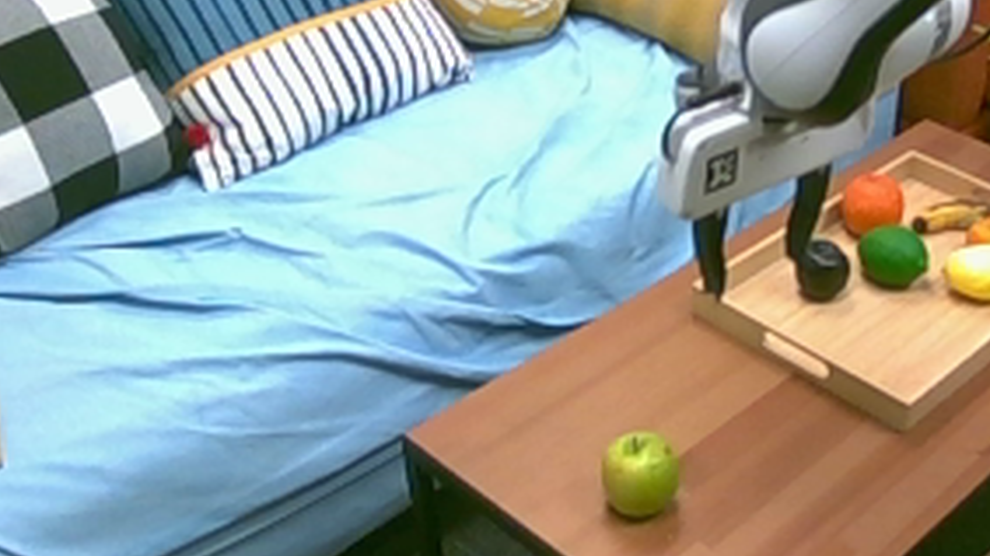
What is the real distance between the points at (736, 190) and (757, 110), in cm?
7.2
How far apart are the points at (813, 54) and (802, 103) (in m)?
0.035
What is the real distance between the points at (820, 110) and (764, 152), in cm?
18.6
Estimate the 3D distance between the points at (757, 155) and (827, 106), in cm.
18.7
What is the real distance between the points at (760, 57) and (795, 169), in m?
0.225
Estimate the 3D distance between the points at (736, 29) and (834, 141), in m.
0.155
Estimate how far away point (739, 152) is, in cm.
105.1
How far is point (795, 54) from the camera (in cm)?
86.9
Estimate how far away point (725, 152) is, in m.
1.041
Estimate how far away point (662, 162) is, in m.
1.036
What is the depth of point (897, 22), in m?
0.834
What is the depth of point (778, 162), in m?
1.083
